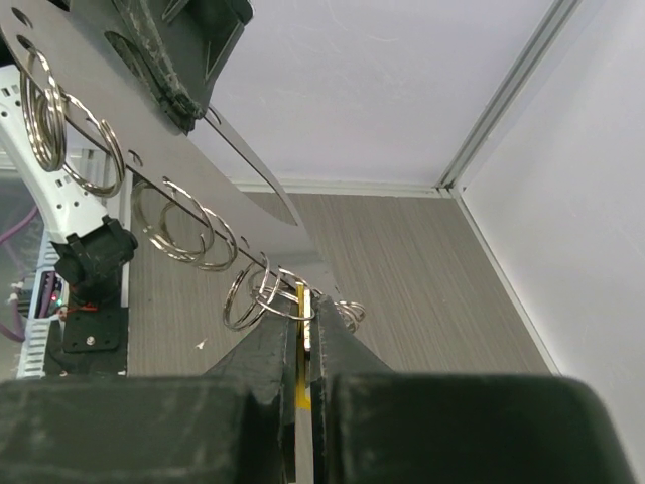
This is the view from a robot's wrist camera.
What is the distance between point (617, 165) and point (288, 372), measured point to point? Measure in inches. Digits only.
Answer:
31.9
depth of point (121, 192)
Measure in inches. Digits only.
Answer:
30.5
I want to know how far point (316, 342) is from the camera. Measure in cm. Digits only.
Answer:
9.7
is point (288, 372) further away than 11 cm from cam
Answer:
no
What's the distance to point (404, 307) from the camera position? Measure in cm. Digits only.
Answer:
78.6
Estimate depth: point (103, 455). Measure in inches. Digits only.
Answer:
1.2
